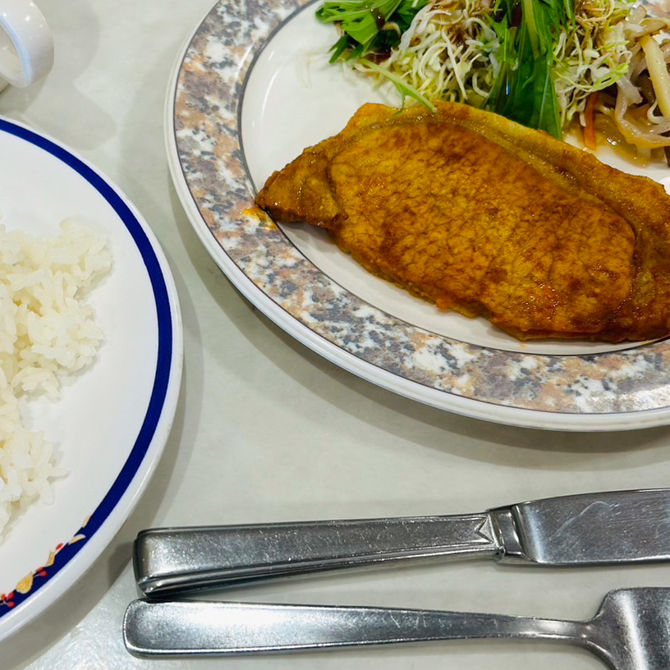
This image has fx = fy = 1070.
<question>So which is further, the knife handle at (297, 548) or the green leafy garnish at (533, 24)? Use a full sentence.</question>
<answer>Between the knife handle at (297, 548) and the green leafy garnish at (533, 24), the object deeper in the scene is the green leafy garnish.</answer>
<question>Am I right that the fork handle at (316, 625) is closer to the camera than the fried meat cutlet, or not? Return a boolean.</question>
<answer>True</answer>
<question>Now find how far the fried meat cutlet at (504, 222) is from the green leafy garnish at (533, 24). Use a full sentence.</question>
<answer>The segment joining the green leafy garnish at (533, 24) and the fried meat cutlet at (504, 222) has a length of 3.9 inches.</answer>
